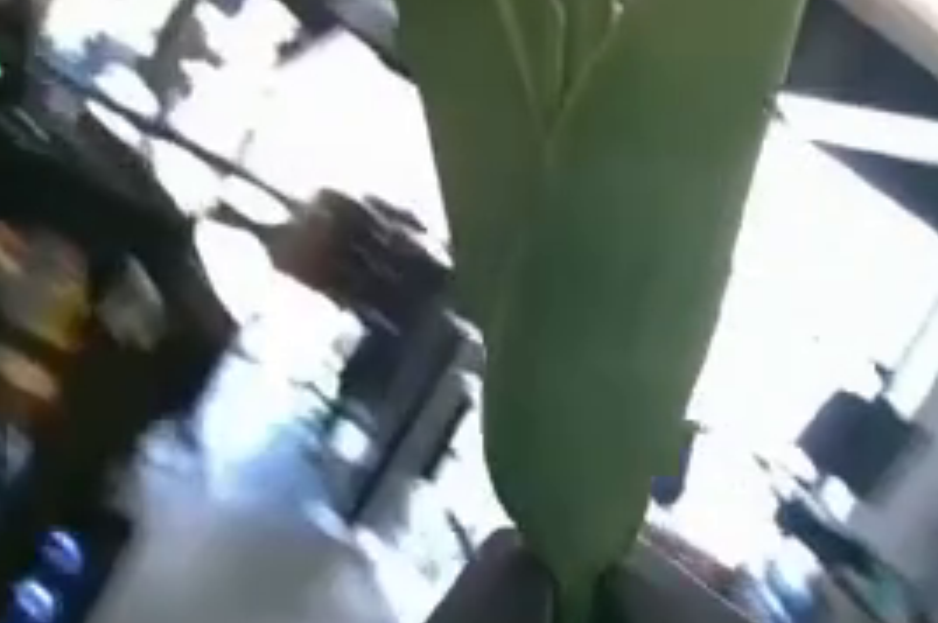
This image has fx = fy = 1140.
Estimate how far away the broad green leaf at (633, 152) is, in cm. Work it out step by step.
Actual size ≈ 1.8 cm
Edge pixels: (558, 129), (745, 187)
Apparent size = √((745 − 558)² + (187 − 129)²) = 196 px
Depth = focal length × actual size ÷ apparent size = 1140 × 1.8 ÷ 196 = 10.5 cm
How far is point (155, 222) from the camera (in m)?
0.56
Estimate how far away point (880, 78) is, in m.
4.34
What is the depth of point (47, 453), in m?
0.60
